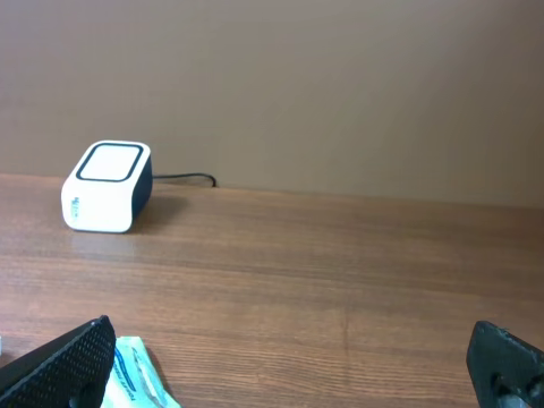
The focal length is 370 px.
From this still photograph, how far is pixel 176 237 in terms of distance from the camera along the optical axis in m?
0.491

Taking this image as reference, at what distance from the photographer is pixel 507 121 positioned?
57.3cm

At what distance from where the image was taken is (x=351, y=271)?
17.26 inches

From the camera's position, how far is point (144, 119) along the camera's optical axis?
60.4cm

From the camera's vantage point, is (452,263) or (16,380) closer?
(16,380)

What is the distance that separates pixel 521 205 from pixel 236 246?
522 mm

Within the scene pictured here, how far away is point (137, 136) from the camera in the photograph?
61.8 centimetres

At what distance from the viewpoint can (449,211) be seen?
60.3 cm

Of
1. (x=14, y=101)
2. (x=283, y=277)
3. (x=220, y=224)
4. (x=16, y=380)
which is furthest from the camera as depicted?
(x=14, y=101)

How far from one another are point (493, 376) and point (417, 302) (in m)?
0.337

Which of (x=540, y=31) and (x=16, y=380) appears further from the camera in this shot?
(x=540, y=31)

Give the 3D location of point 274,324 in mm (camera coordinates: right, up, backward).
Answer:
(3, -116, -355)

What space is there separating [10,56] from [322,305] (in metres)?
0.587

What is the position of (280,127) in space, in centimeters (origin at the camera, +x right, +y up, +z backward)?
(1.5, 12.4, -59.8)

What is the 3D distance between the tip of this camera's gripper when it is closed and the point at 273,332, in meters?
0.266

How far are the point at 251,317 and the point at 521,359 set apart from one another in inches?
12.22

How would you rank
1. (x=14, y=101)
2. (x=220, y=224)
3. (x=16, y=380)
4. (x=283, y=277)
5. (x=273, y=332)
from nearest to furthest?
1. (x=16, y=380)
2. (x=273, y=332)
3. (x=283, y=277)
4. (x=220, y=224)
5. (x=14, y=101)

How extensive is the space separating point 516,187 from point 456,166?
0.121 meters

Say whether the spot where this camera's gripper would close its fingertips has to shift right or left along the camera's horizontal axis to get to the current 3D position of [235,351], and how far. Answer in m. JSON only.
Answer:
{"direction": "left", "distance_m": 0.037}

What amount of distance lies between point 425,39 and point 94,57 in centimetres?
49.6

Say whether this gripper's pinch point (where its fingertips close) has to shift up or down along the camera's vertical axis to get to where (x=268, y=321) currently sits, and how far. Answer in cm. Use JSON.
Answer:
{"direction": "down", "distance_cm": 8.0}

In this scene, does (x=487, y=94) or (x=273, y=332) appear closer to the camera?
(x=273, y=332)

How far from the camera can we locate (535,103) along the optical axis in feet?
1.832

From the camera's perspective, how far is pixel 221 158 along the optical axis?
627 millimetres

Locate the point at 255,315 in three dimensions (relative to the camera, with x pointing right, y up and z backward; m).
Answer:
(-0.016, -0.111, -0.366)

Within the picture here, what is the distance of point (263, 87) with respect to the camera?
572mm

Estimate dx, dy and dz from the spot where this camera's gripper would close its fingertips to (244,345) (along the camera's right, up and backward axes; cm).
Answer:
(-2.9, -9.2, -23.6)
